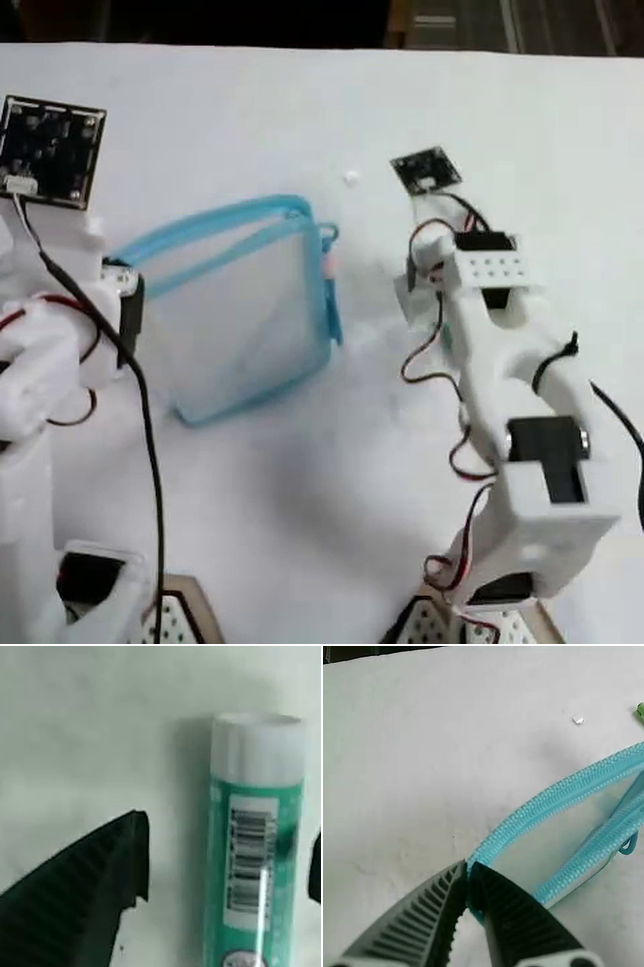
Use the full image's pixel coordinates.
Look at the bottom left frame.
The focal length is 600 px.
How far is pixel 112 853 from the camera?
120 mm

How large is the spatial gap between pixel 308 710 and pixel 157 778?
3.8 cm

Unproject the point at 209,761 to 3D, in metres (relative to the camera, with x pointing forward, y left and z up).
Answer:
(0.141, -0.012, 0.011)

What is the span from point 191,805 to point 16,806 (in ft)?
0.134

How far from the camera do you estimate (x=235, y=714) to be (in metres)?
0.134

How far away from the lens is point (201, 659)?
13.2cm

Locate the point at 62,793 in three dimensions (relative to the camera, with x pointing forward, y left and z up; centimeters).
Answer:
(14.2, 2.3, 0.3)

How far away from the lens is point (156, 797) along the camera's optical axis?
142mm

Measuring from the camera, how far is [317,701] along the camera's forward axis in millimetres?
134

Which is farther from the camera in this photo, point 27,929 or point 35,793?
point 35,793

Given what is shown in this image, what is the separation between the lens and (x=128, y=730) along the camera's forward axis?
0.453ft

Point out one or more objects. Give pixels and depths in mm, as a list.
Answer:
- glue stick (253, 874): 131 mm

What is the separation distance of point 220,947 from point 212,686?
5.9 centimetres

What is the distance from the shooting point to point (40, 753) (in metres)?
0.140

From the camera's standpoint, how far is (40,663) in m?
0.133

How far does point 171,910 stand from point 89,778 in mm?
39
